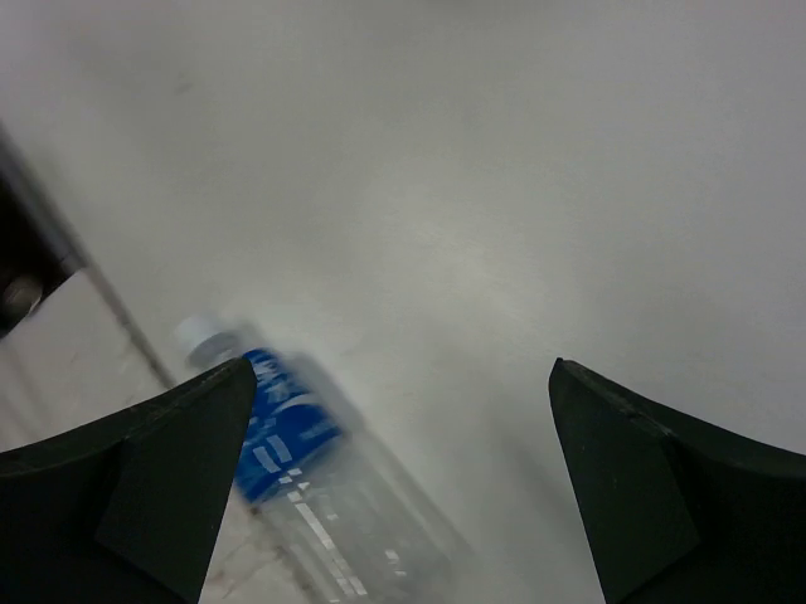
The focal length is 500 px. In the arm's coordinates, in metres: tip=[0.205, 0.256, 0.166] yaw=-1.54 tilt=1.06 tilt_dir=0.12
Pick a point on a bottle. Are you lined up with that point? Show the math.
Bottle: pixel (296, 466)
Where the gripper would land if it went straight down: (447, 383)
Error right in the image ≈ -0.087 m
Error up in the image ≈ -0.048 m
Image right, in the arm's axes = (cos(yaw), sin(yaw)) = (cos(-1.54), sin(-1.54)) = (0.031, -1.000)
Image up, in the arm's axes = (-sin(yaw), cos(yaw)) = (1.000, 0.031)
Move = error right · image right + error up · image up = -0.087 · (0.031, -1.000) + (-0.048) · (1.000, 0.031) = (-0.051, 0.086) m
Target = tip + move = (0.205, 0.256) + (-0.051, 0.086) = (0.154, 0.342) m
Distance to move = √((-0.051)² + 0.086²) = 0.100 m
Lined up (within 0.02 m)? 0.100 ≥ 0.02, so no
